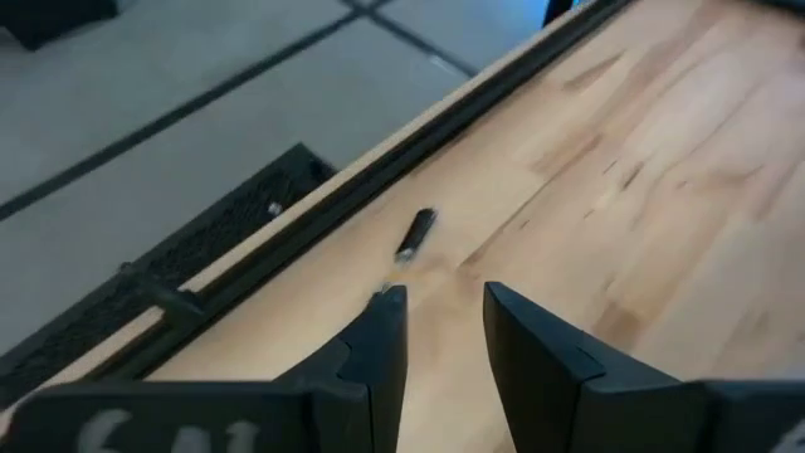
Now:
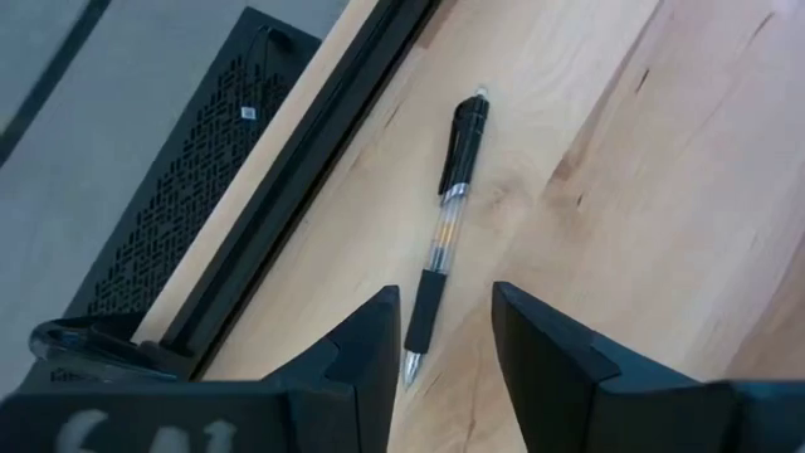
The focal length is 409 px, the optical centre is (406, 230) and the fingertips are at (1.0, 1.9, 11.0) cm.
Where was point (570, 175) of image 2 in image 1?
[474, 263]
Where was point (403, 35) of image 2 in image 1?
[397, 171]
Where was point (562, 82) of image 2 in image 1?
[481, 214]
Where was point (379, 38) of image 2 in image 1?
[382, 169]
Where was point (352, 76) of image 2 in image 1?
[356, 187]
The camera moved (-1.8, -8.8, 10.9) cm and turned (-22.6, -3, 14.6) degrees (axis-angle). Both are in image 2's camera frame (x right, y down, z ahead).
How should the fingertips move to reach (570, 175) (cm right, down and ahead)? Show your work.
In image 1: (474, 263)
Lens distortion: small
With the camera's turn undone = (474, 263) rotated by (22.6, 3, -14.6) degrees = (486, 75)
Disparity in y = 75 - 175 = -100 px
Pixels from centre = 75 - 230 = -155 px
Depth = (focal length × move down - pixels from centre × move ahead) / disparity = (409 × (-8.8) - (-155) × 10.9) / (-100) = (-3599.2 - (-1689.5)) / (-100) = -1909.7 / (-100) = 19.1 cm
Right of the camera = (x - centre x) × depth / focal length = (570 - 406) × 19.1 / 409 = 7.7 cm
Down from the camera = (y - centre y) × depth / focal length = (175 - 230) × 19.1 / 409 = -2.6 cm
From the fingertips = (right, down, depth) - fingertips = (7.7, -2.6, 19.1) - (1.0, 1.9, 11.0) = (6.7, -4.5, 8.1) cm
Between the fingers? no
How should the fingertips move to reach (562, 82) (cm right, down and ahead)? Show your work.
In image 1: (481, 214)
Lens distortion: small
With the camera's turn undone = (481, 214) rotated by (22.6, 3, -14.6) degrees = (483, 16)
Disparity in x = 483 - 562 = -79 px
Pixels from centre = 483 - 406 = 77 px
Depth = (focal length × move right - pixels from centre × move ahead) / disparity = (409 × (-1.8) - 77 × 10.9) / (-79) = (-736.2 - 839.3) / (-79) = -1575.5 / (-79) = 19.9 cm
Right of the camera = (x - centre x) × depth / focal length = (562 - 406) × 19.9 / 409 = 7.6 cm
Down from the camera = (y - centre y) × depth / focal length = (82 - 230) × 19.9 / 409 = -7.2 cm
From the fingertips = (right, down, depth) - fingertips = (7.6, -7.2, 19.9) - (1.0, 1.9, 11.0) = (6.6, -9.1, 8.9) cm
Between the fingers? no
